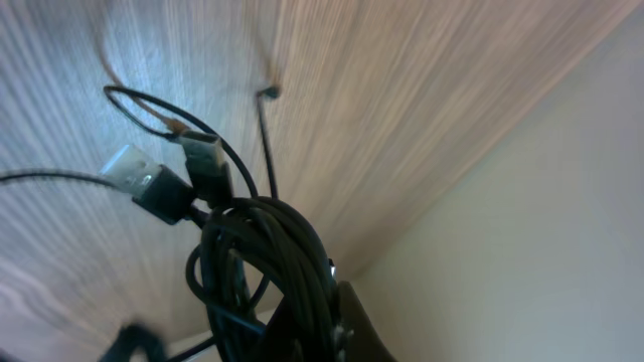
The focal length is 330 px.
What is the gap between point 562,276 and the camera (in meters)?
0.456

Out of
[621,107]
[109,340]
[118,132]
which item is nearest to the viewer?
[118,132]

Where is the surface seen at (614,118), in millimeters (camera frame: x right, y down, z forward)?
(339, -74, 376)

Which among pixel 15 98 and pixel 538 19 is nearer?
pixel 15 98

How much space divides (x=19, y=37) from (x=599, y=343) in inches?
25.44

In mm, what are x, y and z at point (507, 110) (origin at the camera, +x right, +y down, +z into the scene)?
(241, -94, 423)

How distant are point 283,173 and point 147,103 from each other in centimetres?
16.0

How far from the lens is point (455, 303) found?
0.653 metres

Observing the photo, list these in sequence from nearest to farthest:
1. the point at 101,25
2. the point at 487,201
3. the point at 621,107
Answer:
1. the point at 101,25
2. the point at 621,107
3. the point at 487,201

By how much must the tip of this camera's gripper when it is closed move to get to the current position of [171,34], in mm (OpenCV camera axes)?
(-84, -117, 88)

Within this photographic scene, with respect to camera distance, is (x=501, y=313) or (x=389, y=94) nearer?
(x=389, y=94)

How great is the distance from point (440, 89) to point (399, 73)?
0.068m

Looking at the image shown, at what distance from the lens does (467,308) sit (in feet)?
2.062

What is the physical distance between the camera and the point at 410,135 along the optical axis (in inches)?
15.05

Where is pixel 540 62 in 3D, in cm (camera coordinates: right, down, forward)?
(24.1, -13.2, 35.7)

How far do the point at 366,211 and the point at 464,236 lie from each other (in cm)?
20.6

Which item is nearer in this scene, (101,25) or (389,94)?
(101,25)

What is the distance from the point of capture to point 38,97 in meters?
0.184

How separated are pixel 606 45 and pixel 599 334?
0.364 m

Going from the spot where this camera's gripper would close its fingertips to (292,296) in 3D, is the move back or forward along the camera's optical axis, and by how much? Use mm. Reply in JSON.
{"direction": "back", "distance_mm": 17}

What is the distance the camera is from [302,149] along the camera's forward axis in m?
0.326

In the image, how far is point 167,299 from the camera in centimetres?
54.0

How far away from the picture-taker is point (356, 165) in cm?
39.6

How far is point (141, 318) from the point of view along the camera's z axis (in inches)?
22.55

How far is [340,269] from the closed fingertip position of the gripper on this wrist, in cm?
76.6

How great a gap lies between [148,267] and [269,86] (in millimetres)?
313

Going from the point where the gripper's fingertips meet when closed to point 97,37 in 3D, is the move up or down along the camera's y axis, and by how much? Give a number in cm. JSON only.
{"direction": "up", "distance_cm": 10.9}
